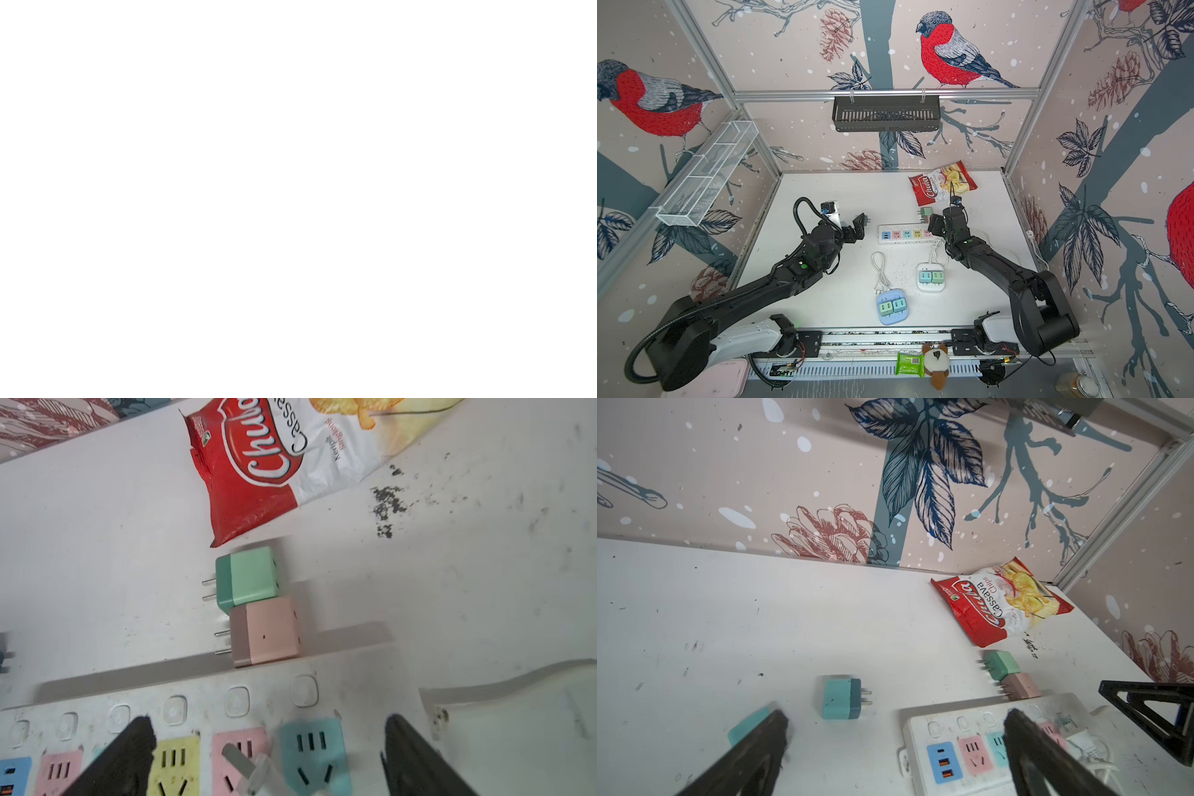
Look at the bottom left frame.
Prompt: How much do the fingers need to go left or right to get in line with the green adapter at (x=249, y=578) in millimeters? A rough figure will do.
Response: left: 12

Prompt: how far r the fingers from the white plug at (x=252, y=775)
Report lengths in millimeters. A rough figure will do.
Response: 62

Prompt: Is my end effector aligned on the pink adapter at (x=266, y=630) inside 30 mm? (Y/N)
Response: N

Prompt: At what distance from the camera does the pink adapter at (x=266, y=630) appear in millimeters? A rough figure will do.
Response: 205

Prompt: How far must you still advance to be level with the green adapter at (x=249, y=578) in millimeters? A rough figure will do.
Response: 132

